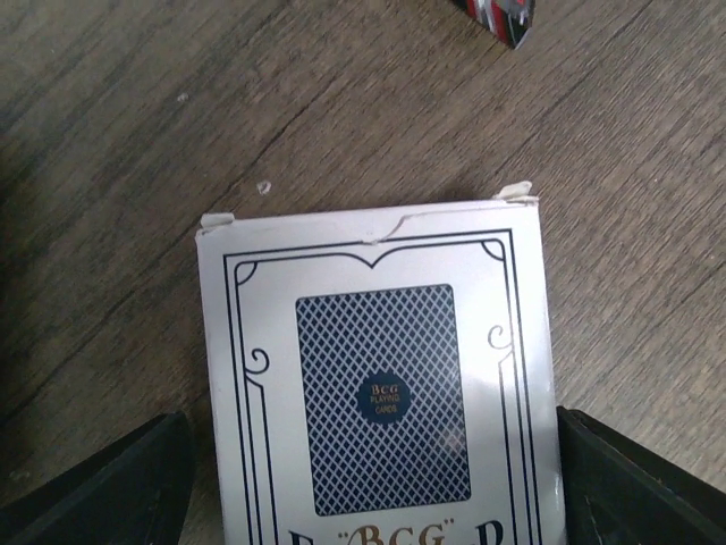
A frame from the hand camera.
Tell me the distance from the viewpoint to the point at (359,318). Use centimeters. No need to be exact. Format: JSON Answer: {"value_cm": 8}
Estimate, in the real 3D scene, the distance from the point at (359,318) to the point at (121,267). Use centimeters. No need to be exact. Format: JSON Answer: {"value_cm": 6}
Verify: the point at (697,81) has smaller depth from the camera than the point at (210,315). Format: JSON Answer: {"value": false}
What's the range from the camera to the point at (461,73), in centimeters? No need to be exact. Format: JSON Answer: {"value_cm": 10}
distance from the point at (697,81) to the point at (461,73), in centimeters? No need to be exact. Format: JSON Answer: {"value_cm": 6}
